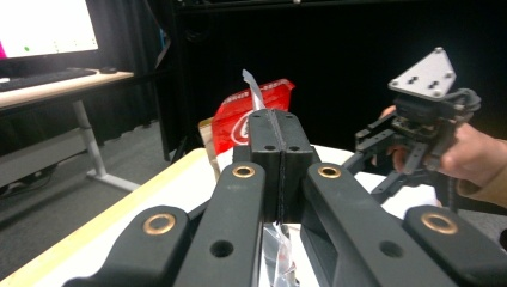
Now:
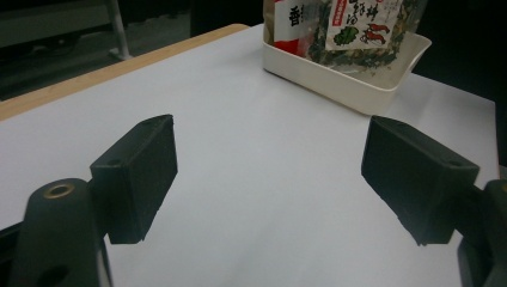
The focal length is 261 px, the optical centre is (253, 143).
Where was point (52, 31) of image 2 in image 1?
[28, 170]
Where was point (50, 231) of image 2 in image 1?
on the gripper
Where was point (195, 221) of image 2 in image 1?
out of view
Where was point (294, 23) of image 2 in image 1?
hidden
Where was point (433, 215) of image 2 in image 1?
on the gripper
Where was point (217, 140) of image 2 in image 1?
out of view
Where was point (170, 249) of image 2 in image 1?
out of view
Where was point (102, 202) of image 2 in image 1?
on the gripper
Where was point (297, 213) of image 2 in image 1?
out of view
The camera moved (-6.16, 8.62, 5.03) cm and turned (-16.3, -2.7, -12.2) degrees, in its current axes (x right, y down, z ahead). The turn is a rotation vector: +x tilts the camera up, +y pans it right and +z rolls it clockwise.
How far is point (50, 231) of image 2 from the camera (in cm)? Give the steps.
Match in image 1: it moves with the camera, so can't triangulate
Depth by eye ~ 5.4 cm
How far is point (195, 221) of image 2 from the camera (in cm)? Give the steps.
Match in image 1: out of view, so can't triangulate
Depth by eye ~ 23.1 cm
